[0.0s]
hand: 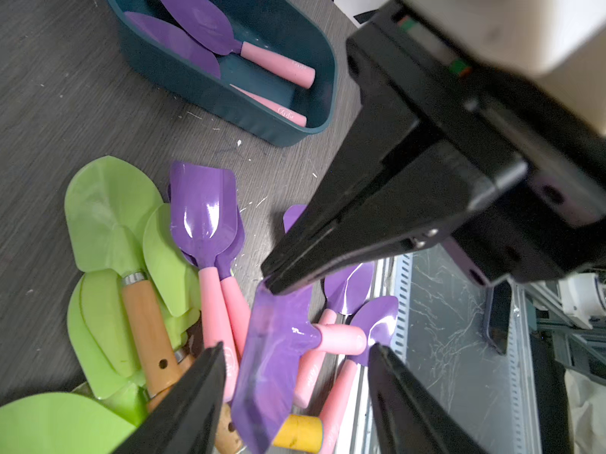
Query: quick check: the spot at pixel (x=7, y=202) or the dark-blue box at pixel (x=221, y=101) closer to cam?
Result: The spot at pixel (x=7, y=202)
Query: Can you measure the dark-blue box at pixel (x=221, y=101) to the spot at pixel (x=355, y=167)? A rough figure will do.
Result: 227 mm
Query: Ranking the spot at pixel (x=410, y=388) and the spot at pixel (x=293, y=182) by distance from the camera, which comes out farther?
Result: The spot at pixel (x=293, y=182)
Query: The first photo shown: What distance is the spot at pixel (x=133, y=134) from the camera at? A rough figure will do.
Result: 240 mm
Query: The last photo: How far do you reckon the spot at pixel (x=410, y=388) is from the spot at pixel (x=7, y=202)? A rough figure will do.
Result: 283 mm
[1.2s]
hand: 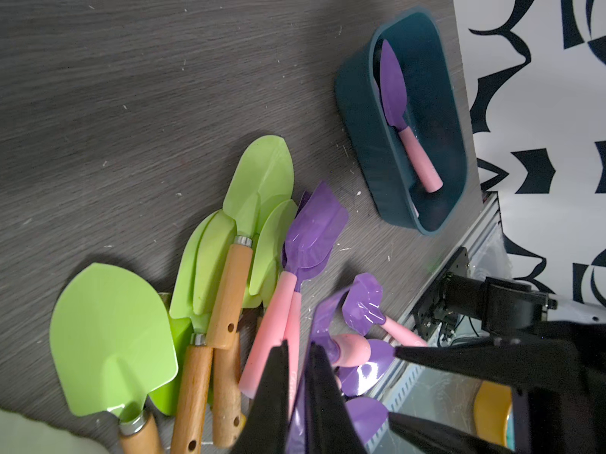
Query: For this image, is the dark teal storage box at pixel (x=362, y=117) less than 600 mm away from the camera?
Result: Yes
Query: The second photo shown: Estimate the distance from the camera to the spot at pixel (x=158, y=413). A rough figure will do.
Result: 208 mm
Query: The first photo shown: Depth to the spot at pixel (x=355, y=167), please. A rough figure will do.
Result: 86 mm
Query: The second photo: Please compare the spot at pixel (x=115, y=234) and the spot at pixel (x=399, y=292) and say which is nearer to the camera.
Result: The spot at pixel (x=115, y=234)
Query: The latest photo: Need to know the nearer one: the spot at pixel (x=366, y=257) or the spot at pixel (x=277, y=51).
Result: The spot at pixel (x=277, y=51)
